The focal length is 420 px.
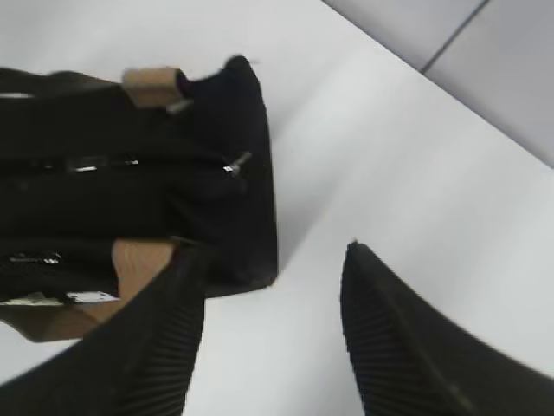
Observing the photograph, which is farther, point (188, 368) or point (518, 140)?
point (518, 140)

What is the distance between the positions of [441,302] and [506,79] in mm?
203

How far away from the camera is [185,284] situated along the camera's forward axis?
9.6 centimetres

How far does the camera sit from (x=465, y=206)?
0.375 meters

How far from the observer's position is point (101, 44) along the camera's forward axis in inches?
16.60

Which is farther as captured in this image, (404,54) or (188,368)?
(404,54)

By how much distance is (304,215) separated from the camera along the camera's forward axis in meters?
0.380

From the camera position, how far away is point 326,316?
0.364 m

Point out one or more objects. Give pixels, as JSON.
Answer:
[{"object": "zipper", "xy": [120, 161]}]

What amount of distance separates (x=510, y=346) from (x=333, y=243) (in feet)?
0.543

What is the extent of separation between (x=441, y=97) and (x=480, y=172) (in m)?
0.077

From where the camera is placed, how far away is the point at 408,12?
0.395 meters

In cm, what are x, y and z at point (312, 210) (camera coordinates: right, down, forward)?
(3.0, 1.6, 38.1)

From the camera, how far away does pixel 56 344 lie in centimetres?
37.0

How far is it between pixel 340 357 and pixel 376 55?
0.903 ft

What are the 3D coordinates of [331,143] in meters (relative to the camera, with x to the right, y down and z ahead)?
(0.049, -0.045, 0.391)

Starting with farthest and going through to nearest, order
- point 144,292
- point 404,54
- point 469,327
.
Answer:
point 404,54 > point 469,327 > point 144,292

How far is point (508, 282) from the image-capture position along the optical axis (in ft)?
1.187
